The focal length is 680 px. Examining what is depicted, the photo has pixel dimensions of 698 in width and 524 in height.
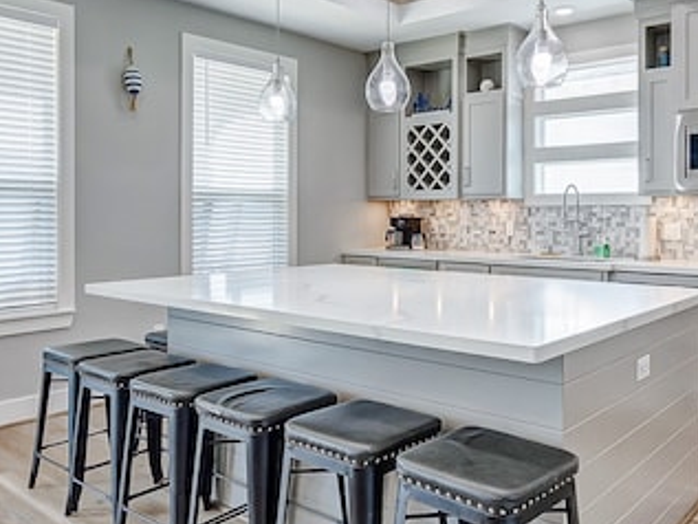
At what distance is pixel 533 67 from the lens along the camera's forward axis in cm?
260

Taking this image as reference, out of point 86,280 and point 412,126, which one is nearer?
point 86,280

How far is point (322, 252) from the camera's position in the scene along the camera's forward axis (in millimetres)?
5966

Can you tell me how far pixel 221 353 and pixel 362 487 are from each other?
1.25 metres

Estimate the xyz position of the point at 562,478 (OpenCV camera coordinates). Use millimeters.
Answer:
(542, 541, 1720)

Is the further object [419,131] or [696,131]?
[419,131]

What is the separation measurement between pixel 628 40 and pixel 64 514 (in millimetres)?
4482

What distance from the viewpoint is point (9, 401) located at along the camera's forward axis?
4.24m

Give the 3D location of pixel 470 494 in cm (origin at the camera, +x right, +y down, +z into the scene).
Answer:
(29, 54, 163)

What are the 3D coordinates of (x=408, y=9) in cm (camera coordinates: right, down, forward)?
(47, -196, 514)

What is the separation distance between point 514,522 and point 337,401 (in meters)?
1.00

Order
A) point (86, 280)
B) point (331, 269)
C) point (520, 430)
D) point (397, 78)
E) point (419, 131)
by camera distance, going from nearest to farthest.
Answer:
point (520, 430) → point (397, 78) → point (331, 269) → point (86, 280) → point (419, 131)

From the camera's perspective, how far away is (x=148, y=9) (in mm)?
4637

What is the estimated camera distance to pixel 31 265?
4.27m

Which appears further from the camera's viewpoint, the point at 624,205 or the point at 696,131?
the point at 624,205

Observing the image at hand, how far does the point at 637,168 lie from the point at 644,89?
0.57 m

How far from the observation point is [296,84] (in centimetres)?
559

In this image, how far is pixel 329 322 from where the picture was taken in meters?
2.15

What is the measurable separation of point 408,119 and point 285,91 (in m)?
2.68

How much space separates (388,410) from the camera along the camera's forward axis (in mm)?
2203

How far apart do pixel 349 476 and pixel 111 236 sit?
314cm

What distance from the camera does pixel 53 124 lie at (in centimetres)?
428

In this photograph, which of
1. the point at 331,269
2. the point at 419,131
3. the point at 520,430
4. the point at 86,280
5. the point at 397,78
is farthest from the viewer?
the point at 419,131
